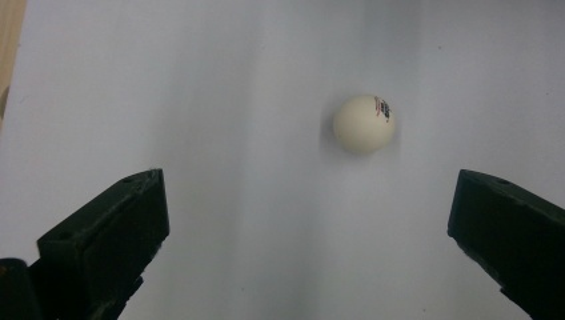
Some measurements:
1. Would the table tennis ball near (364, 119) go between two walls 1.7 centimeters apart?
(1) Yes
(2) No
2
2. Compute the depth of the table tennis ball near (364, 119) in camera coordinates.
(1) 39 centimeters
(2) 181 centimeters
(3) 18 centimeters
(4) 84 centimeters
3
